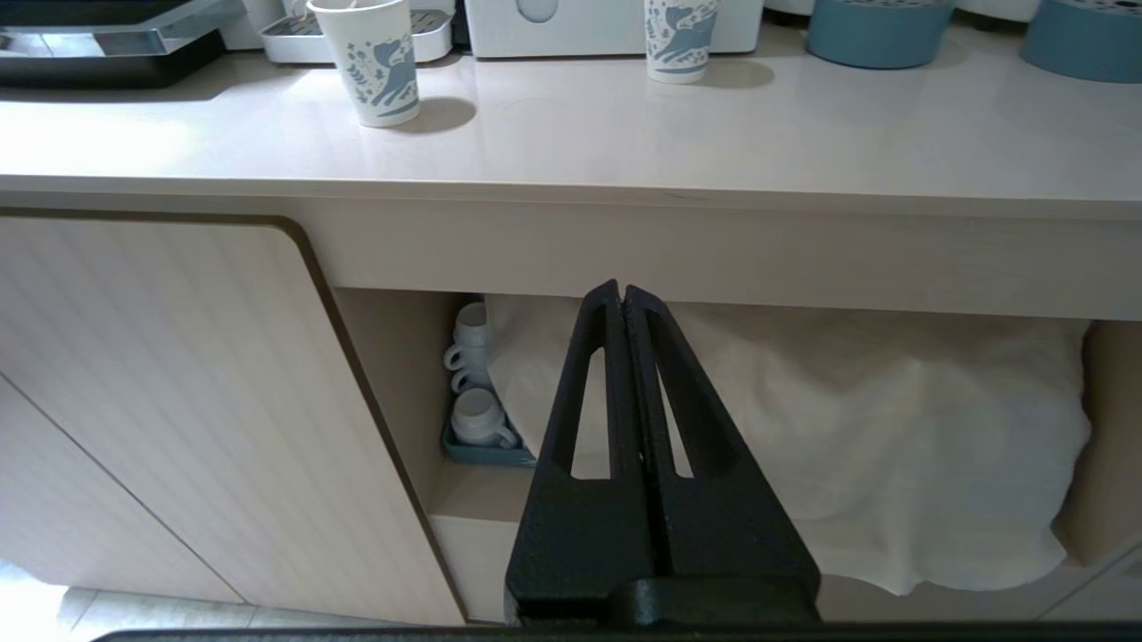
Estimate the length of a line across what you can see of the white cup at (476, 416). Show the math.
Actual size ≈ 8.1 cm
Opposite edges: (463, 392), (491, 445)
Size in the image = √((491 - 463)² + (445 - 392)²) = 60 px
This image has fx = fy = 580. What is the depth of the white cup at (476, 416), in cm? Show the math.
Distance = focal length · actual size / size in the image = 580 · 8.1 / 60 = 78.3 cm
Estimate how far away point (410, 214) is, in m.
0.428
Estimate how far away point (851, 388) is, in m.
0.650
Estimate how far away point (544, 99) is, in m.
0.505
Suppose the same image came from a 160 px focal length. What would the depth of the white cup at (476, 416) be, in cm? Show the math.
Distance = focal length · actual size / size in the image = 160 · 8.1 / 60 = 21.6 cm
